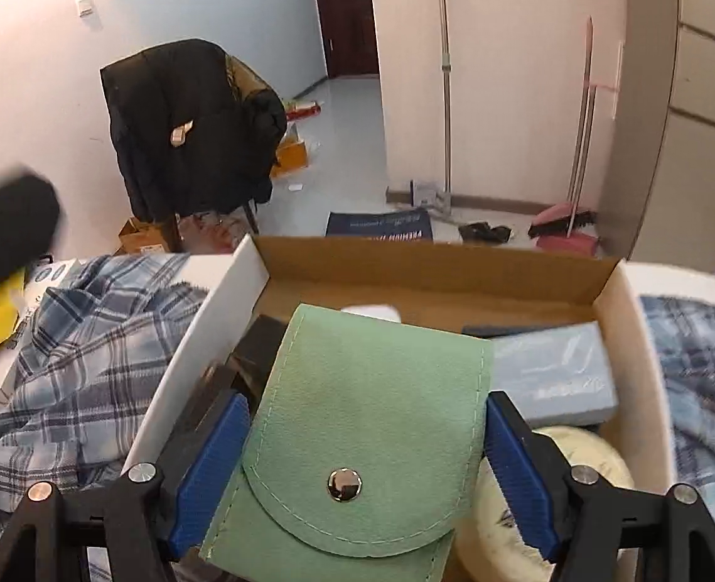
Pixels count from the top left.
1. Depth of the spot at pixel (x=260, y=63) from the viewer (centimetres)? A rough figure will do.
263 centimetres
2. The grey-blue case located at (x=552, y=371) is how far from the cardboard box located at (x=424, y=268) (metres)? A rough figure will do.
0.10 metres
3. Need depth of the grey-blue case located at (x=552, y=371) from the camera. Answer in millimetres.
158 millimetres
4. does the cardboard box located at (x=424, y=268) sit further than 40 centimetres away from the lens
no
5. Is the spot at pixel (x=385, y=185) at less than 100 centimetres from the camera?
no
